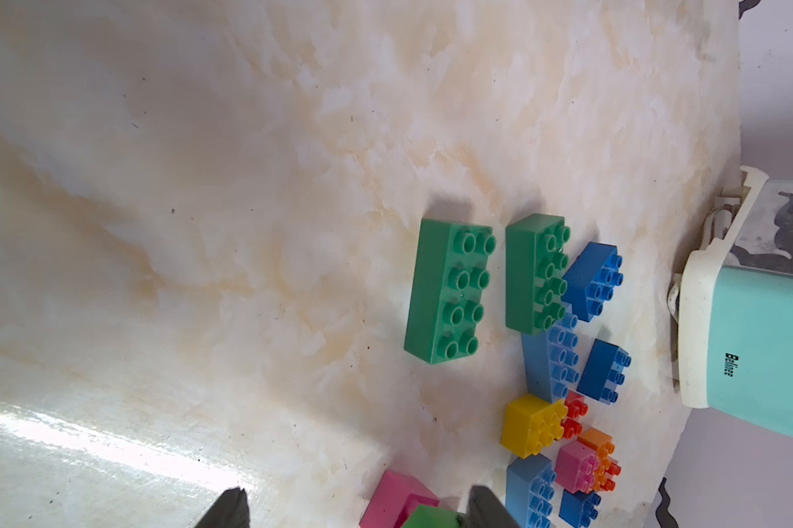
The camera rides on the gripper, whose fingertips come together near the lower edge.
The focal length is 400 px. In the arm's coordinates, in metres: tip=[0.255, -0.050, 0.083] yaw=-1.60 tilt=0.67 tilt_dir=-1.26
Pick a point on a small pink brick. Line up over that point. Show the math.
Small pink brick: pixel (576, 466)
Where the gripper would land: (239, 392)
Error right in the image ≈ 0.287 m
Error up in the image ≈ -0.157 m
Image right, in the arm's axes = (cos(yaw), sin(yaw)) = (cos(-1.60), sin(-1.60)) = (-0.029, -1.000)
Image up, in the arm's axes = (-sin(yaw), cos(yaw)) = (1.000, -0.029)
Move = error right * image right + error up * image up = 0.287 * (-0.029, -1.000) + (-0.157) * (1.000, -0.029) = (-0.165, -0.282) m
Target = tip + move = (0.255, -0.050) + (-0.165, -0.282) = (0.090, -0.332) m
Distance to move = sqrt((-0.165)^2 + (-0.282)^2) = 0.327 m
Lined up before the move (within 0.02 m)? 0.327 >= 0.02, so no
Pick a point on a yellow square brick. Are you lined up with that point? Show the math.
Yellow square brick: pixel (532, 424)
Where the gripper would land: (239, 392)
Error right in the image ≈ 0.191 m
Error up in the image ≈ -0.079 m
Image right, in the arm's axes = (cos(yaw), sin(yaw)) = (cos(-1.60), sin(-1.60)) = (-0.029, -1.000)
Image up, in the arm's axes = (-sin(yaw), cos(yaw)) = (1.000, -0.029)
Move = error right * image right + error up * image up = 0.191 * (-0.029, -1.000) + (-0.079) * (1.000, -0.029) = (-0.085, -0.189) m
Target = tip + move = (0.255, -0.050) + (-0.085, -0.189) = (0.170, -0.239) m
Distance to move = sqrt((-0.085)^2 + (-0.189)^2) = 0.207 m
Lined up (within 0.02 m)? 0.207 >= 0.02, so no
